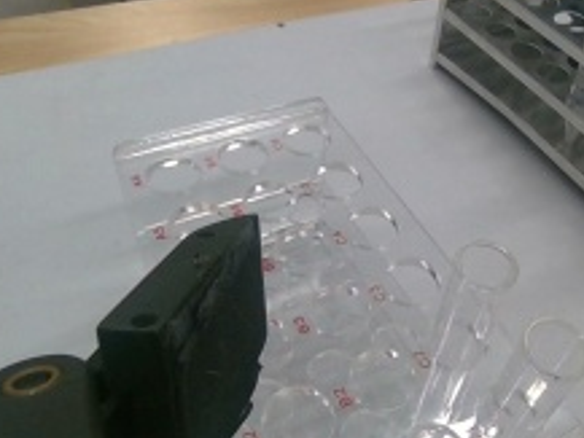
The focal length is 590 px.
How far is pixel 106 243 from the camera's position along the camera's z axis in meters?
0.276

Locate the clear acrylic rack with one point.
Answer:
(300, 313)

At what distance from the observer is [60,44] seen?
425 mm

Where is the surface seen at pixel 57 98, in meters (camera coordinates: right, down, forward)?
(-0.125, -0.066, 0.350)

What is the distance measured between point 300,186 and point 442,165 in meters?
0.138

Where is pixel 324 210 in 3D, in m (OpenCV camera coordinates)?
(0.011, -0.003, 0.192)

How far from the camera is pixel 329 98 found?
13.91 inches

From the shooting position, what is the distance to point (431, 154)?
0.319 m

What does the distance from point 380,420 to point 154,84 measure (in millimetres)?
270

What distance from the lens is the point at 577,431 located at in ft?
0.443

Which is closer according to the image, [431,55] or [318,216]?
[318,216]

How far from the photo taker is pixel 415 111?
346 millimetres

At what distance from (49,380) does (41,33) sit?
41.6cm

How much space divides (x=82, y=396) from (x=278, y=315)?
10.2cm

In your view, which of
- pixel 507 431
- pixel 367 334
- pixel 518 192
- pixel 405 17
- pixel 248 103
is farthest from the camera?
pixel 405 17

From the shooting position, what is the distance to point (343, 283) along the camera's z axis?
0.567ft

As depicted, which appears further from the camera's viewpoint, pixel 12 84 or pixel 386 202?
pixel 12 84

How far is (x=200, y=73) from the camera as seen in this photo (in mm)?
367
